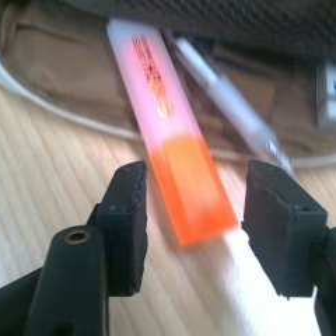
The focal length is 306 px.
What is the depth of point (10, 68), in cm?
15.5
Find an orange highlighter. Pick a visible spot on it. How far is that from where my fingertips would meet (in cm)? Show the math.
Where the fingertips would meet: at (194, 185), depth ≈ 11.2 cm
Orange highlighter: at (182, 167), depth ≈ 12.6 cm
Ahead = object depth - fingertip depth = 12.6 - 11.2 = 1.4 cm
Right of the fingertips ≈ -0.4 cm
Down from the fingertips ≈ -0.7 cm
Total distance = sqrt(ahead^2 + right^2 + down^2) = sqrt(1.4^2 + (-0.4)^2 + (-0.7)^2) = 1.6 cm
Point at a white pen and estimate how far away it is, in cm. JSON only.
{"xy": [230, 97], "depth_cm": 14.0}
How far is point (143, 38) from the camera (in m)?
0.149
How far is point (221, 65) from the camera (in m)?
0.156
